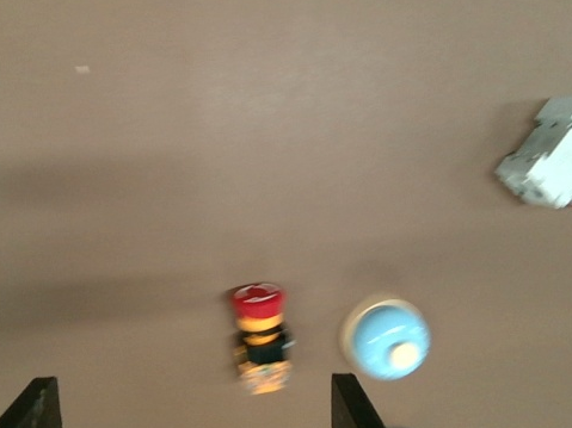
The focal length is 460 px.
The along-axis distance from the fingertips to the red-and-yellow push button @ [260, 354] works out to 0.17 m.
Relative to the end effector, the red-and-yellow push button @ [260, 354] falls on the right.
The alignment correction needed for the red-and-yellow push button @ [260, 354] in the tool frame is 0.04 m to the right and 0.06 m down.
